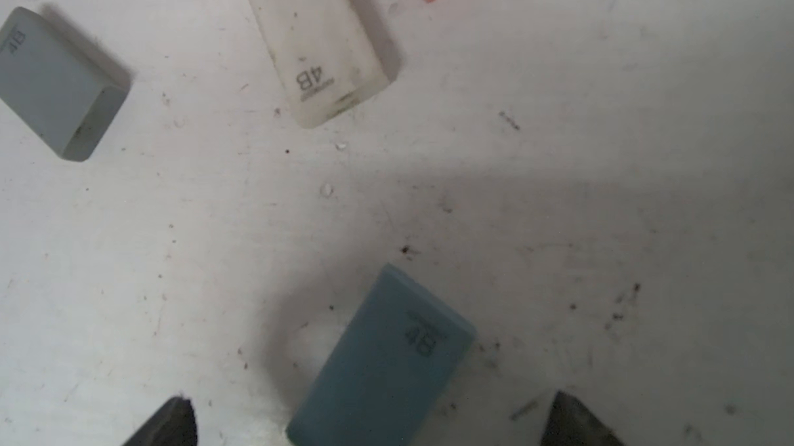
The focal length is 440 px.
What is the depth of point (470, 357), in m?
0.104
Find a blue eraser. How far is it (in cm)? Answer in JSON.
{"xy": [398, 351], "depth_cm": 9.9}
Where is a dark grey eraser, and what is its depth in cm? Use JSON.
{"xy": [44, 78], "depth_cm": 12.9}
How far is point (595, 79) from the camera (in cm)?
10.4
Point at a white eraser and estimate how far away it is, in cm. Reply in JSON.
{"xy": [329, 67], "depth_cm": 10.9}
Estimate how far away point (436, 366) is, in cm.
9.7
